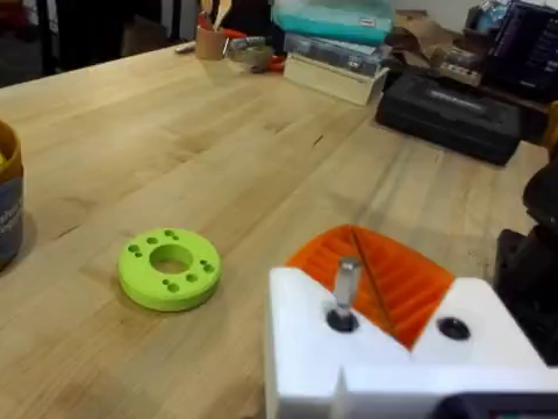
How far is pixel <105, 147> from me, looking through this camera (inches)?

19.0 in

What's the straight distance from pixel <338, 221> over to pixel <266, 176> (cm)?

10.4 cm

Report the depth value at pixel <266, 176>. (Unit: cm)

50.6 cm

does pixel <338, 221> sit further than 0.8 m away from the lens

no

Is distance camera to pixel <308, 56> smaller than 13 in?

no

